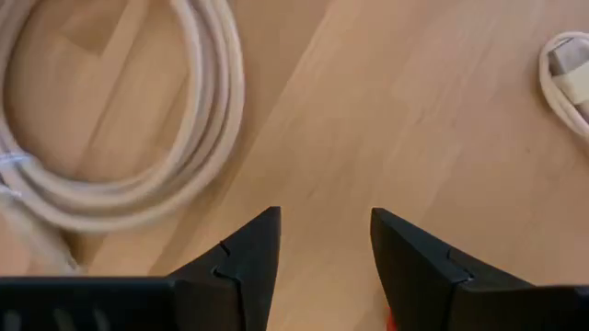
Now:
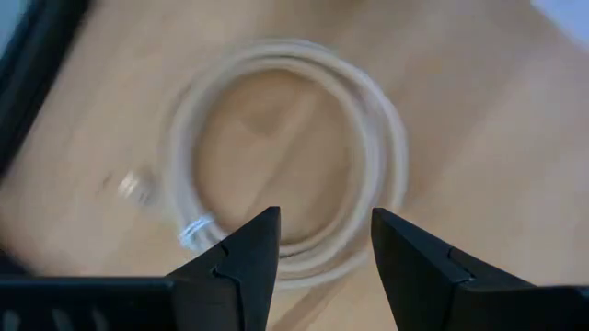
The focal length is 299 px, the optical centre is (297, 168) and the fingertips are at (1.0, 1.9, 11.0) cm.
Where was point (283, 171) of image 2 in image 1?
[116, 96]
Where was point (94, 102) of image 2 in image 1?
out of view
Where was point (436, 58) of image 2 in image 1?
out of view
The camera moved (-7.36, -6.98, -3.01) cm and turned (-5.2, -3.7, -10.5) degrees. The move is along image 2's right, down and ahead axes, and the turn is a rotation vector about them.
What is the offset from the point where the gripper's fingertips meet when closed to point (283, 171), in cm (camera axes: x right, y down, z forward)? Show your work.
In image 1: (116, 96)
Lens distortion: small
Corrected for the turn = (116, 96) rotated by (5.2, 3.7, 10.5) degrees = (155, 39)
Parallax in y = 39 − 171 = -132 px
Pixels from centre = 39 − 168 = -129 px
Depth = (focal length × move down − pixels from centre × move ahead) / parallax = (299 × (-6.98) − (-129) × (-3.01)) / (-132) = (-2087.02 − 388.29) / (-132) = -2475.31 / (-132) = 18.8 cm
Right of the camera = (x − centre x) × depth / focal length = (283 − 297) × 18.8 / 299 = -0.9 cm
Down from the camera = (y − centre y) × depth / focal length = (171 − 168) × 18.8 / 299 = 0.2 cm
Offset = (right, down, depth) − fingertips = (-0.9, 0.2, 18.8) − (1.0, 1.9, 11.0) = (-1.9, -1.7, 7.8) cm
Would the fingertips close on that exact spot? no
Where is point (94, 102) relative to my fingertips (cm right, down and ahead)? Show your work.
In image 1: out of view, so can't triangulate
Depth ≈ 20.2 cm
Right of the camera ≈ -13.9 cm
Down from the camera ≈ -4.5 cm
Offset = (right, down, depth) − fingertips = (-13.9, -4.5, 20.2) − (1.0, 1.9, 11.0) = (-14.9, -6.4, 9.2) cm
Would the fingertips close on that exact spot? no
